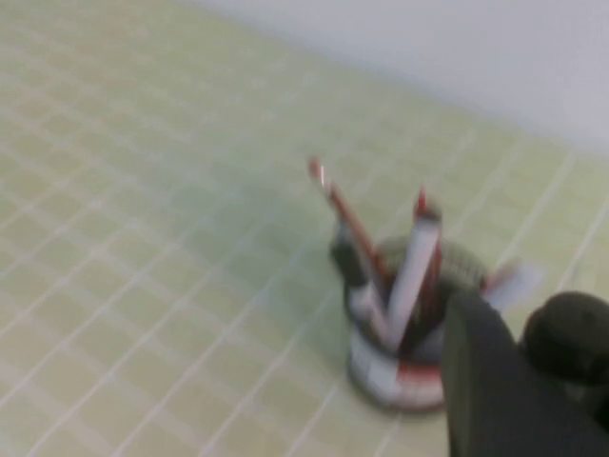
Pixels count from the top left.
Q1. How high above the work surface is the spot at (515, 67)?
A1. It's 5.9 centimetres up.

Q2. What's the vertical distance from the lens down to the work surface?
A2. The camera is at 38.5 centimetres.

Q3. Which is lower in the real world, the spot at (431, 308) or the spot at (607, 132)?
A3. It's the spot at (607, 132).

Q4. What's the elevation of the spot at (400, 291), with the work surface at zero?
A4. It's 9.9 centimetres up.

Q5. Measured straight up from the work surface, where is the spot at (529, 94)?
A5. Its height is 3.5 centimetres.

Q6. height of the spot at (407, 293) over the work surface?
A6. It's 9.9 centimetres up.

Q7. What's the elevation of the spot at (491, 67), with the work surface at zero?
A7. Its height is 5.0 centimetres.

